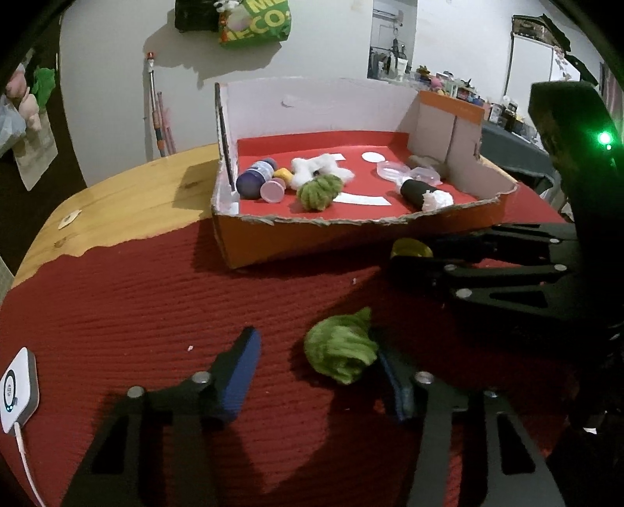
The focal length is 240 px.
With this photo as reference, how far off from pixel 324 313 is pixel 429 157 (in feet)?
0.879

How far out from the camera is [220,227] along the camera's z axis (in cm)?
12.8

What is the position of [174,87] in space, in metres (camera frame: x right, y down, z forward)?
(-0.688, -0.906, 0.775)

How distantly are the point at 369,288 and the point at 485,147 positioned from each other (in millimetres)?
1037

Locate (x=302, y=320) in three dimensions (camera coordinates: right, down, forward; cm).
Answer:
(-0.6, 2.9, 13.2)

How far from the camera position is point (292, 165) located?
226mm

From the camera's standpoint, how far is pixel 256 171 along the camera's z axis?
0.198 meters

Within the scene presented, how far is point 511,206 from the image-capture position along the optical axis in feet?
0.818

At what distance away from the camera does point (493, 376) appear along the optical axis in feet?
0.339

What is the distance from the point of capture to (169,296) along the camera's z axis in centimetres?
13.9

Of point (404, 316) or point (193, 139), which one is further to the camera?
point (193, 139)

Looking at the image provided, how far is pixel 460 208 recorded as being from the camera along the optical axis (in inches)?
5.53

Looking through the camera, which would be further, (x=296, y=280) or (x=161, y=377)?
(x=296, y=280)

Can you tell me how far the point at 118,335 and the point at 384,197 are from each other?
0.833 feet

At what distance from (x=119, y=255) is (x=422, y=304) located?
0.816 feet

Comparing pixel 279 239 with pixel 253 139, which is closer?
pixel 279 239

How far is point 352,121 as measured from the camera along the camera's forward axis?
11.34 inches

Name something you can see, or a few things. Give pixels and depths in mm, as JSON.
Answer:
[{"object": "green yarn ball", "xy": [341, 353], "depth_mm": 95}]
